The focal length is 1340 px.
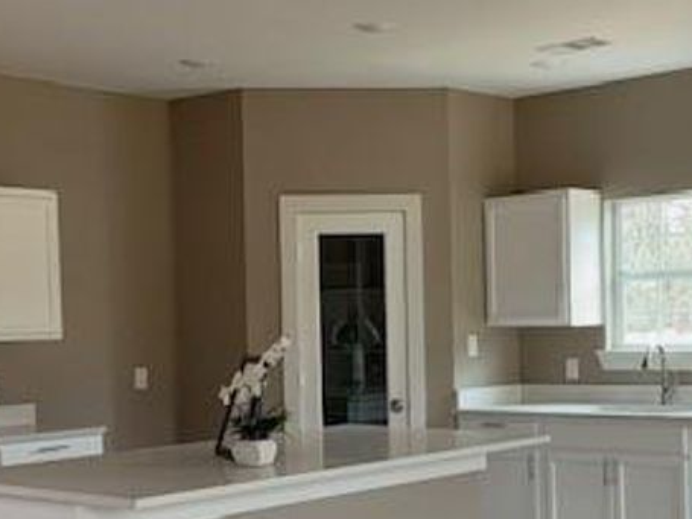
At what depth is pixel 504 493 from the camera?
7.21 m

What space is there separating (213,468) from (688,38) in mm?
3250

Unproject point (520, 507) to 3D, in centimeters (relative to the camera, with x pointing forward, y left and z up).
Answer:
(713, -95, -134)

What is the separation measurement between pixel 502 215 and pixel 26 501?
4074 mm

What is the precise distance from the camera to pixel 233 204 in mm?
7629

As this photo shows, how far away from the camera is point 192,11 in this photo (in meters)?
5.79

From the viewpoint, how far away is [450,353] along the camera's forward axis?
765cm

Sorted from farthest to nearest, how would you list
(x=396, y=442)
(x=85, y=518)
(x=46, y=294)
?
(x=46, y=294) > (x=396, y=442) > (x=85, y=518)

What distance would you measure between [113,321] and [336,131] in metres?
1.67

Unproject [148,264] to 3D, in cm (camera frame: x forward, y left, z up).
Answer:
(789, 115, -3)

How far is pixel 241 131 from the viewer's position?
7.60 metres

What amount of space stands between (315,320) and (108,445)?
4.51ft

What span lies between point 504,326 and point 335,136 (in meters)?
1.50

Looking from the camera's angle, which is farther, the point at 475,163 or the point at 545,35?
the point at 475,163

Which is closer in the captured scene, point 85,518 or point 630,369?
point 85,518

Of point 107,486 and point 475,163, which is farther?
point 475,163

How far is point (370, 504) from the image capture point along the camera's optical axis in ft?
17.4

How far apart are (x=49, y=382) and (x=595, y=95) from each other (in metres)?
3.47

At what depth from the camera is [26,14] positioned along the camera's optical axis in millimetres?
5816

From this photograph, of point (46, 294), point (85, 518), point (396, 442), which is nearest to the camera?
point (85, 518)

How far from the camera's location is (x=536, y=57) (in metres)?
6.88

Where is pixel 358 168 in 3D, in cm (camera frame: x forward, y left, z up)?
(764, -7, 52)

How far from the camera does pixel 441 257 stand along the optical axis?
7684 millimetres
